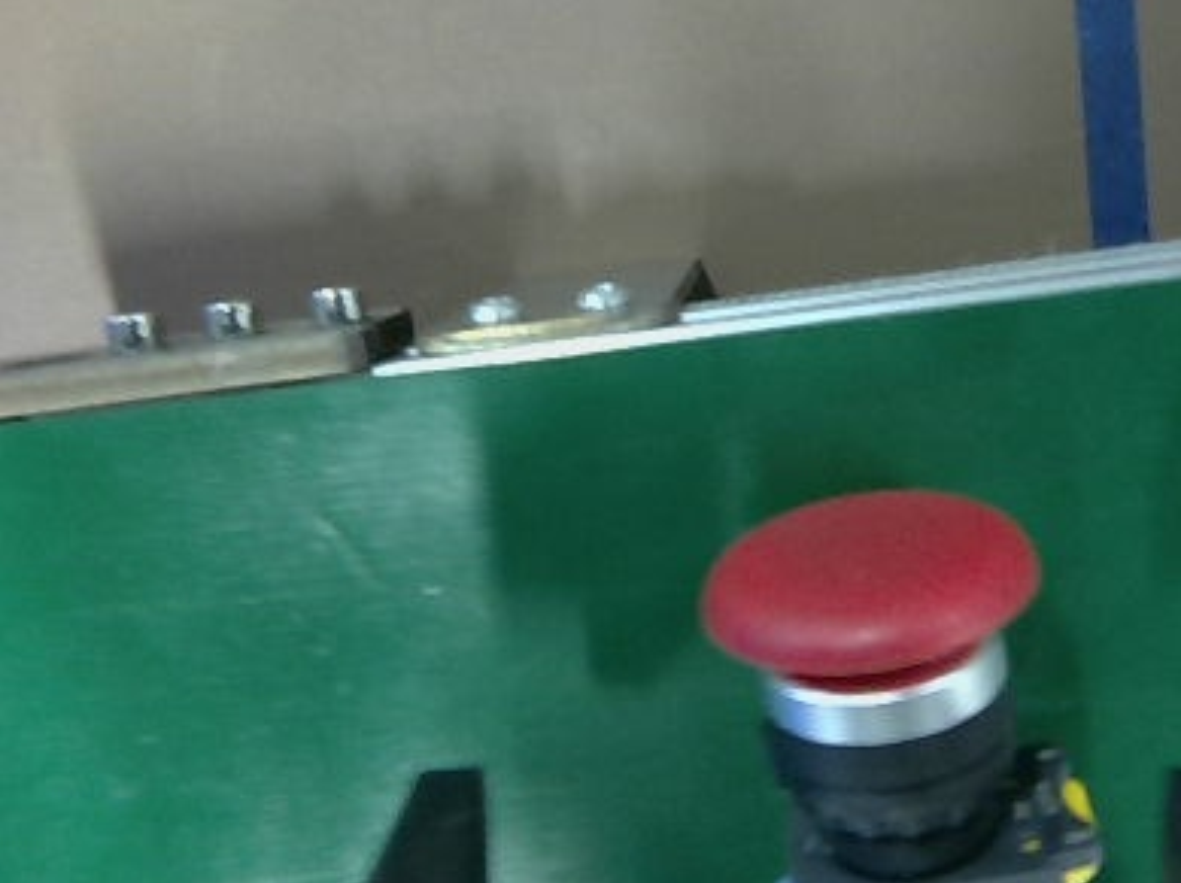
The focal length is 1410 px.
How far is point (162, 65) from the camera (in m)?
0.249
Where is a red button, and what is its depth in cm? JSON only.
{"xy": [884, 584], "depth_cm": 16.8}
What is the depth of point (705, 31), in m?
0.244
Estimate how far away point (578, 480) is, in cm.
18.8
